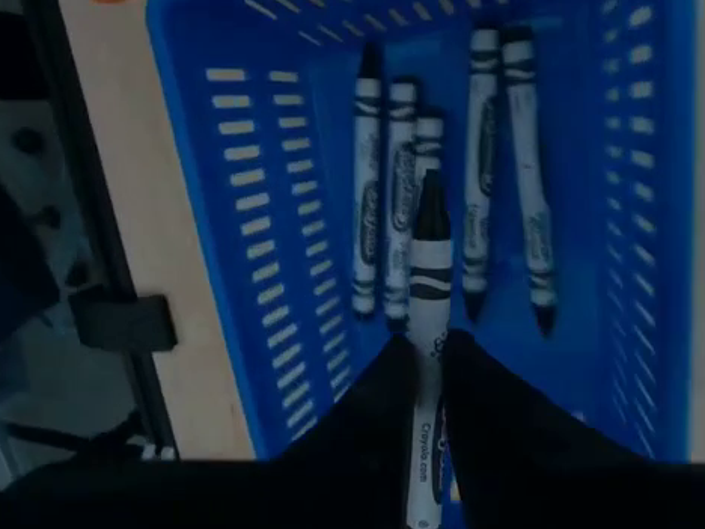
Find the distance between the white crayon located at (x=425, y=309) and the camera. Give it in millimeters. 99mm
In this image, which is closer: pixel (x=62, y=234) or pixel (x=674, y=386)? pixel (x=674, y=386)
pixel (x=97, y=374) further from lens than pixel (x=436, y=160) yes
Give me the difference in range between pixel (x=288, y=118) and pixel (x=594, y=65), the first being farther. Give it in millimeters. 28mm
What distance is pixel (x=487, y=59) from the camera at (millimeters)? 137mm
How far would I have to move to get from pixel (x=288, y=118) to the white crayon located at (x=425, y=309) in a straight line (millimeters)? 88mm
